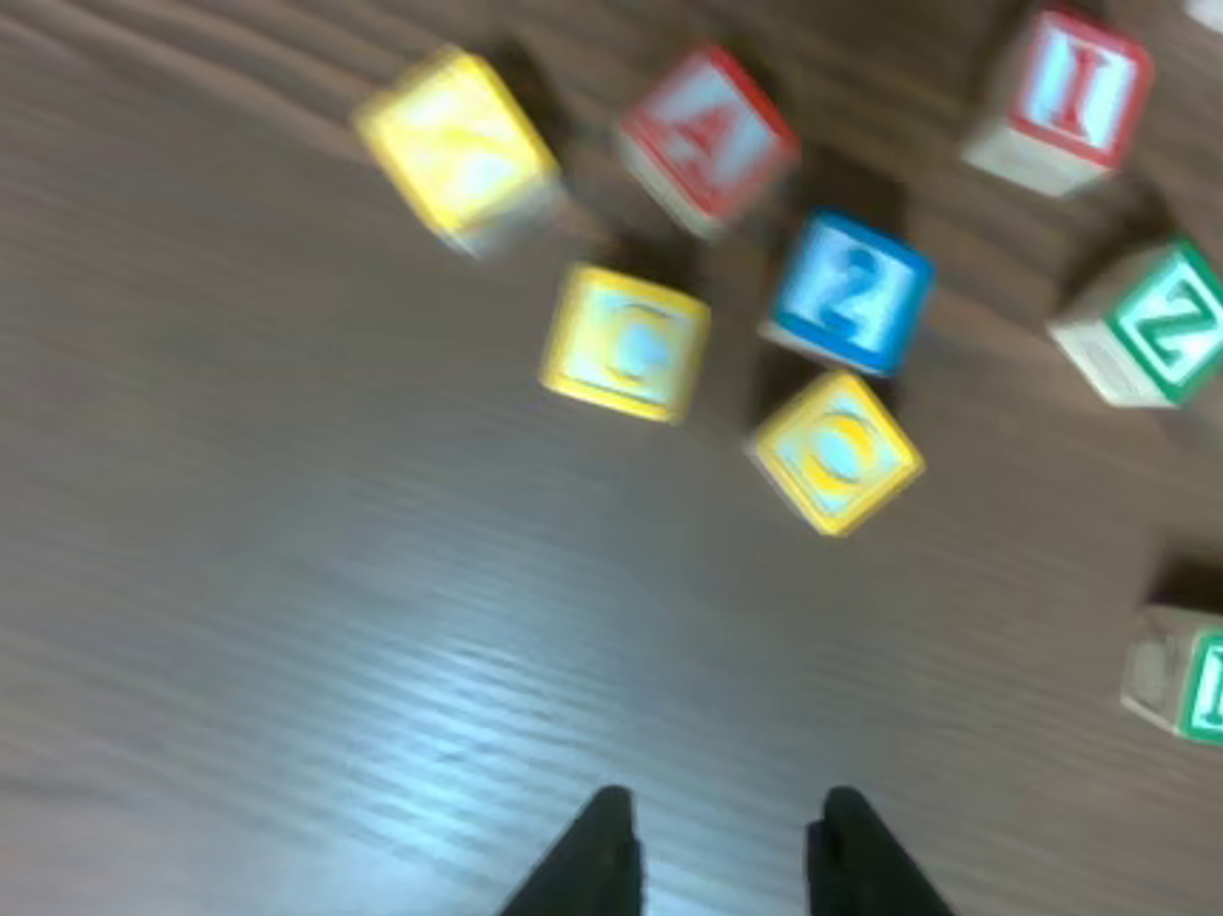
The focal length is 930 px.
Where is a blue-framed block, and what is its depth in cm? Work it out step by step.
Position in the image: (860, 280)
Edge pixels: (787, 269), (917, 319)
Size in pixels = √((917 - 787)² + (319 - 269)²) = 139 px
Physical size ≈ 3.4 cm
Distance from the camera = focal length · physical size / size in pixels = 930 · 3.4 / 139 = 22.7 cm
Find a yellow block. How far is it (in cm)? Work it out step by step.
Position in the image: (840, 459)
Edge pixels: (795, 403), (877, 504)
Size in pixels = √((877 - 795)² + (504 - 403)²) = 130 px
Physical size ≈ 3.2 cm
Distance from the camera = focal length · physical size / size in pixels = 930 · 3.2 / 130 = 22.9 cm
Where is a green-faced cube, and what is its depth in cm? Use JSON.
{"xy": [1150, 331], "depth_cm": 22.7}
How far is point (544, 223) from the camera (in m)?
0.240
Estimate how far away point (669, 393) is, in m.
0.218
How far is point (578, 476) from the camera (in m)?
0.249
